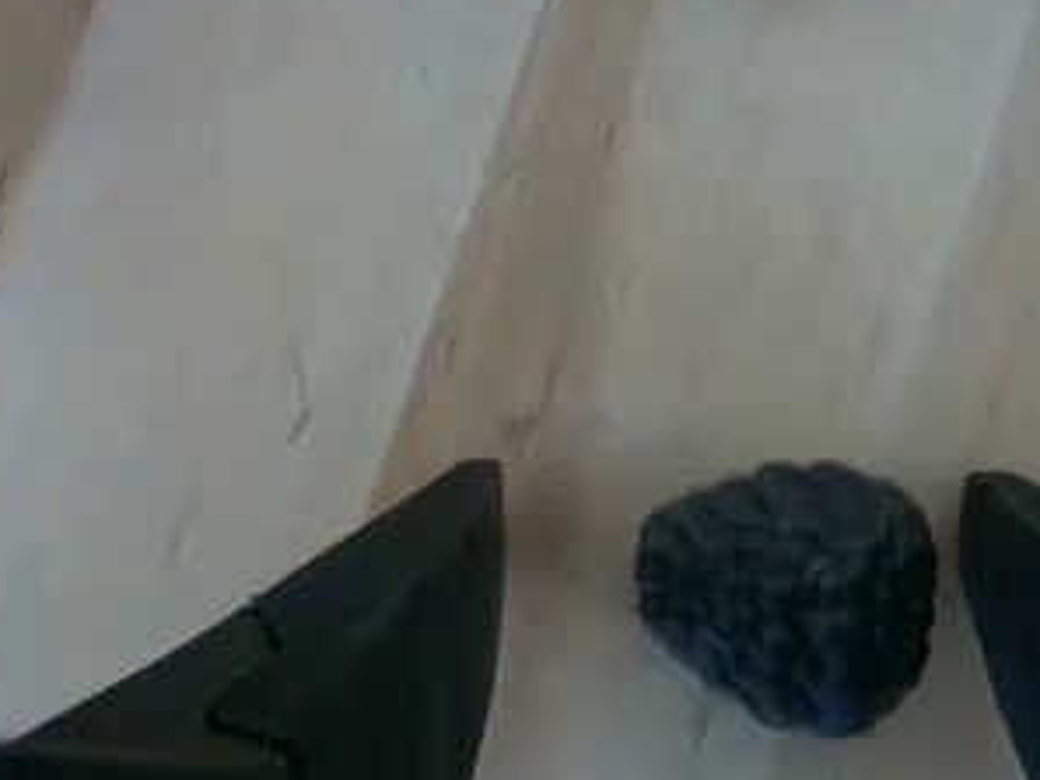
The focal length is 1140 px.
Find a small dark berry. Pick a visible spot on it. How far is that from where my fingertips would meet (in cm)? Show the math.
Where the fingertips would meet: pixel (738, 512), depth ≈ 11.0 cm
Small dark berry: pixel (796, 592), depth ≈ 9.2 cm
Forward = object depth − fingertip depth = 9.2 − 11.0 = -1.8 cm
Right of the fingertips ≈ 0.3 cm
Down from the fingertips ≈ 0.4 cm
Total distance = √(forward² + right² + down²) = √((-1.8)² + 0.3² + 0.4²) = 1.9 cm
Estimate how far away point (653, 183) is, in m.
0.110
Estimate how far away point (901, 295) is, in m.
0.110
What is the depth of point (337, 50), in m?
0.111
